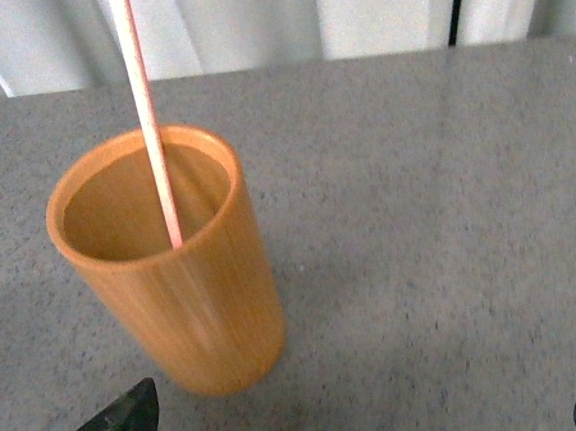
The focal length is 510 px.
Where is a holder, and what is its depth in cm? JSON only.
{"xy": [170, 266], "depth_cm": 18.8}
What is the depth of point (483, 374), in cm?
27.9
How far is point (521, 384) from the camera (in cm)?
27.4
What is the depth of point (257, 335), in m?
0.26
